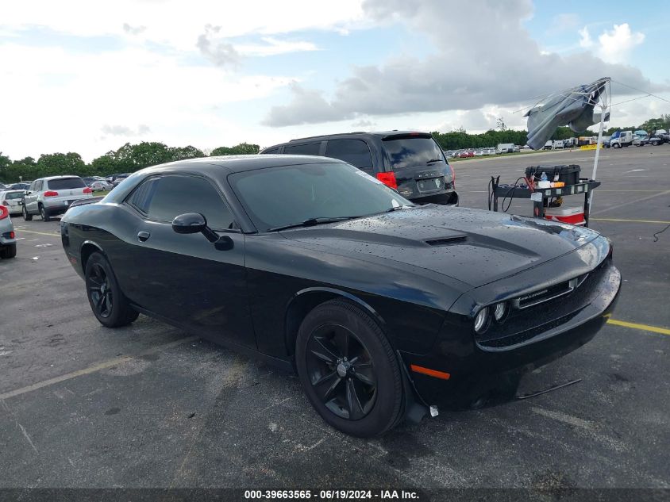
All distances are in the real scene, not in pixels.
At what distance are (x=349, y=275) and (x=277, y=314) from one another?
654 millimetres

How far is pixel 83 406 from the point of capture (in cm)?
352

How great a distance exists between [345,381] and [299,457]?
0.46 metres

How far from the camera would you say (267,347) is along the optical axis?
3313 millimetres

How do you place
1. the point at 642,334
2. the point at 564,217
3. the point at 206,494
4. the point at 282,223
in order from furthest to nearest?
the point at 564,217 > the point at 642,334 > the point at 282,223 > the point at 206,494

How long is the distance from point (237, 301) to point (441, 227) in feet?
4.59

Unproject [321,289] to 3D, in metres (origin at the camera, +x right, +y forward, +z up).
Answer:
(-0.08, 2.84, -0.21)

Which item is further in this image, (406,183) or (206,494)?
(406,183)

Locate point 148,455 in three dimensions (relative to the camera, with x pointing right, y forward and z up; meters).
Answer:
(-1.02, 2.87, -1.13)

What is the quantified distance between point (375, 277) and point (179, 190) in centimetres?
219

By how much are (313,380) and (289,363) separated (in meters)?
0.25

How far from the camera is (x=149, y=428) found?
3.17 meters

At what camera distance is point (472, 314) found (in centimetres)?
234

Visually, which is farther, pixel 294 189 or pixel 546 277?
pixel 294 189

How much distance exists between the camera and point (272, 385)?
12.0 feet

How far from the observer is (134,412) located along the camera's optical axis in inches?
133

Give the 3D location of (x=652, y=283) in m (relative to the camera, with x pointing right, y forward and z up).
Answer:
(3.32, 5.46, -0.34)

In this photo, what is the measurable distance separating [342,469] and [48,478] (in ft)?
5.02

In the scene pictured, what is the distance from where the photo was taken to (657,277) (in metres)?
5.68

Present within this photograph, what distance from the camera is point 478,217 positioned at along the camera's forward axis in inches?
142

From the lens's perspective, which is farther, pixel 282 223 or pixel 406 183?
pixel 406 183

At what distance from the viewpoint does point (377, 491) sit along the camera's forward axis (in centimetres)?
243

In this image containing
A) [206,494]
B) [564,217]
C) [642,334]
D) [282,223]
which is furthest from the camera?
[564,217]
